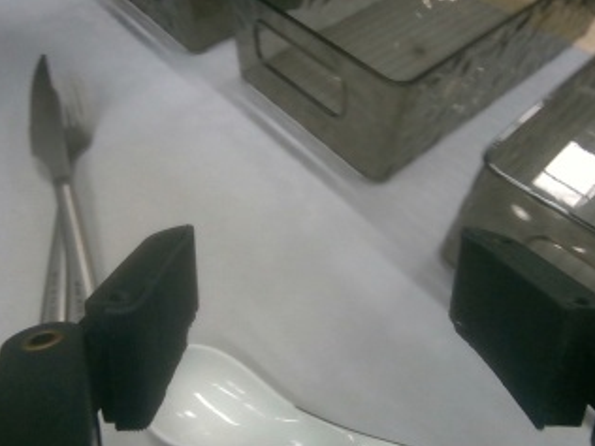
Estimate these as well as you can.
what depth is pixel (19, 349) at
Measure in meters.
Approximately 0.060 m
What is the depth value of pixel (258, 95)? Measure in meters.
Approximately 0.309 m
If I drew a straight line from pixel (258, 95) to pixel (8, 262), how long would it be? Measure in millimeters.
Approximately 198 mm
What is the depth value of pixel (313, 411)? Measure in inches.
Approximately 7.4 in
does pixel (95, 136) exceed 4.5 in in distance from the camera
Yep
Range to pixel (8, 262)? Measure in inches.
Approximately 9.1 in
